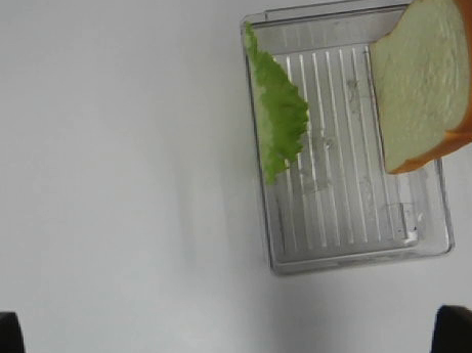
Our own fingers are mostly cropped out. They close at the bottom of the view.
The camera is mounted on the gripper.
The lettuce at (281, 108) — how much sideways and how much up or down to line up in cm? -> I'd say 4.7 centimeters right and 0.6 centimeters up.
If the hand keeps moving straight where it points, how far until the fingertips are level with the lettuce at (281, 108) in cm? -> About 30.3 centimeters, forward only.
